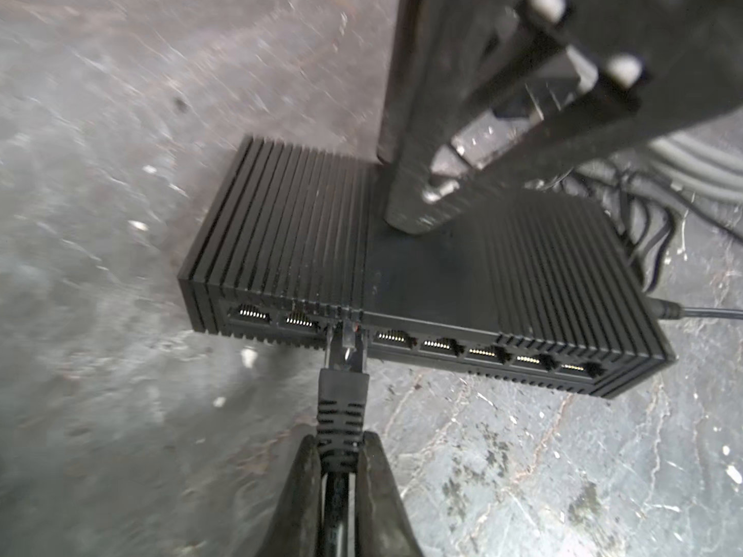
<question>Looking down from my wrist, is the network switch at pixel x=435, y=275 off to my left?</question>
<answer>No</answer>
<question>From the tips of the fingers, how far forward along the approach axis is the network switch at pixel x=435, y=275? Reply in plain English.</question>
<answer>Along where the gripper points, the separation between its tips and the network switch at pixel x=435, y=275 is 3.1 cm.</answer>
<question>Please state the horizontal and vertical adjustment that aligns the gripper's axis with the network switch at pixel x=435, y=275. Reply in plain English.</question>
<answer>To line the gripper up with the network switch at pixel x=435, y=275 in its own frame, it should move 3.1 cm right and 3.7 cm up.</answer>
